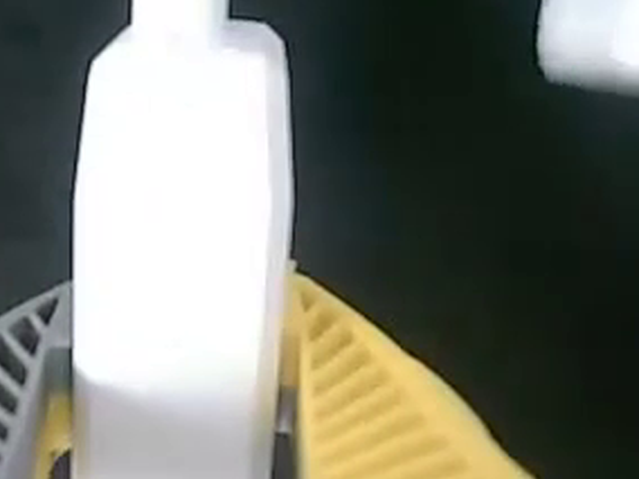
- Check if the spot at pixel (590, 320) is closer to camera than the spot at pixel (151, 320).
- no
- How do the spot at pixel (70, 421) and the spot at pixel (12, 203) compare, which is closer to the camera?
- the spot at pixel (70, 421)
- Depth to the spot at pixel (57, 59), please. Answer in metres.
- 0.151 m
